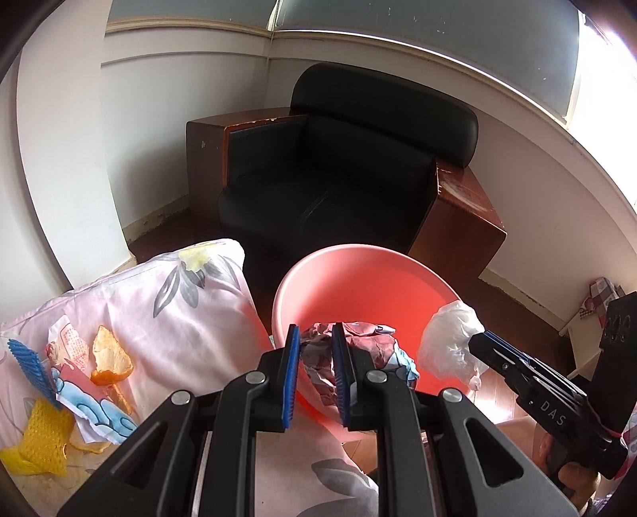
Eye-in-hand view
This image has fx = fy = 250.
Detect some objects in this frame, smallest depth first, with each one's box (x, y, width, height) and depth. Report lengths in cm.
- pink plastic basin: [272, 244, 195, 150]; 31.9 cm
- black leather armchair: [187, 63, 291, 226]; 85.3 cm

